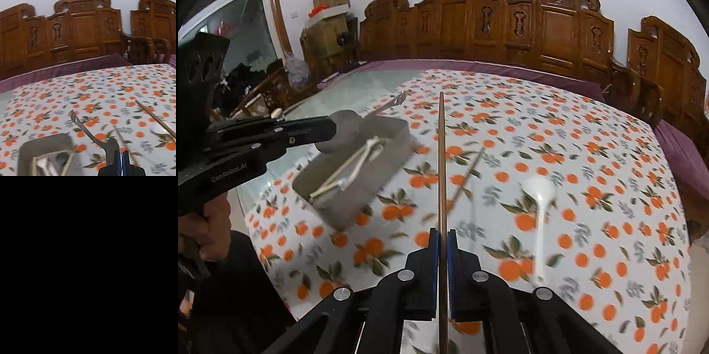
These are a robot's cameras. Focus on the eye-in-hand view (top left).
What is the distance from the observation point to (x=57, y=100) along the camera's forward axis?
0.524 meters

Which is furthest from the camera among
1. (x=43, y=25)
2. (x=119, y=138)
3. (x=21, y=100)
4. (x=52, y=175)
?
(x=43, y=25)

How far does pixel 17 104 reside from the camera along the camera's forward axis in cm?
54.3

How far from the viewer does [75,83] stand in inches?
24.72

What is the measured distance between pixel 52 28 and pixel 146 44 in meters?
0.842

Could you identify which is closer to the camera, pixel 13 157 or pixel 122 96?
pixel 13 157

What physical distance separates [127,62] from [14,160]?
3.380ft

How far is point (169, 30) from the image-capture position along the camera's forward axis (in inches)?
52.66

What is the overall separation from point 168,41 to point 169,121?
688 millimetres

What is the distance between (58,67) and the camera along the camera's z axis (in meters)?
1.218

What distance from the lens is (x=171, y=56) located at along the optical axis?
1.249 meters

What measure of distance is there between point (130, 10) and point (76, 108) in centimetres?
127.6

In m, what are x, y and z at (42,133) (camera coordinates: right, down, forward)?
(-0.132, 0.118, 0.378)

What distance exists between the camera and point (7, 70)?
4.134ft

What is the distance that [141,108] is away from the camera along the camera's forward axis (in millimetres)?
418

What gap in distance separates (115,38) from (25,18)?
35.11 inches

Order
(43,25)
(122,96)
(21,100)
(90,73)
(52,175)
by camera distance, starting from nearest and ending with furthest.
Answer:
(52,175) < (122,96) < (21,100) < (90,73) < (43,25)

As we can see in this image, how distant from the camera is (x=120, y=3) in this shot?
126.3 cm

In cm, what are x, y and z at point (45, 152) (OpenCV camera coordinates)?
(-10.4, 14.1, 30.5)

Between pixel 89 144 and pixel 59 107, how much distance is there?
19.8cm

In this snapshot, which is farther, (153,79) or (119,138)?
(153,79)

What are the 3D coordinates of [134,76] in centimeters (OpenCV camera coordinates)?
(20.6, -5.4, 62.6)

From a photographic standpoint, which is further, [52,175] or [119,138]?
[119,138]
